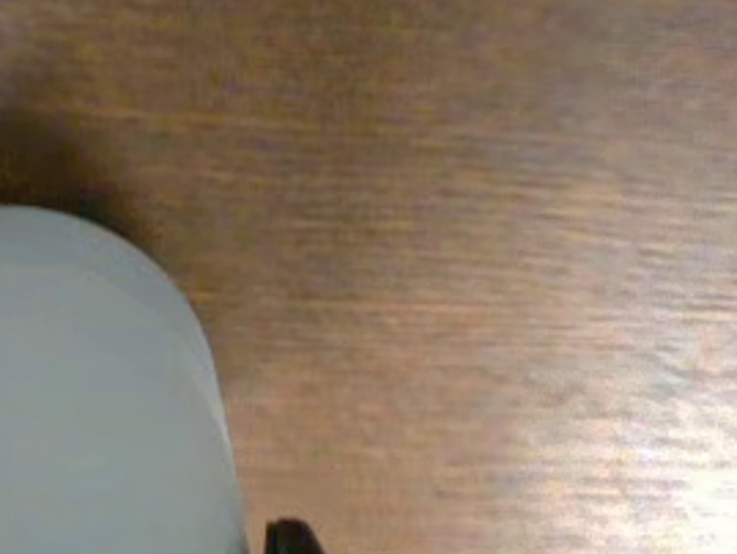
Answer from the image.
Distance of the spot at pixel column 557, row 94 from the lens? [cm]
The camera is 13.6 cm from the spot at pixel column 557, row 94.
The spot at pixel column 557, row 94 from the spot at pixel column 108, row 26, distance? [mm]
roughly 67 mm
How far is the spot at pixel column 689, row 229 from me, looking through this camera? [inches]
Roughly 5.8 in from the viewpoint.
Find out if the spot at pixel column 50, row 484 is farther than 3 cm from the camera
yep
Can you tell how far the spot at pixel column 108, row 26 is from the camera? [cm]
I'd say 12.5 cm.
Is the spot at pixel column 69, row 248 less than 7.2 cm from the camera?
nope
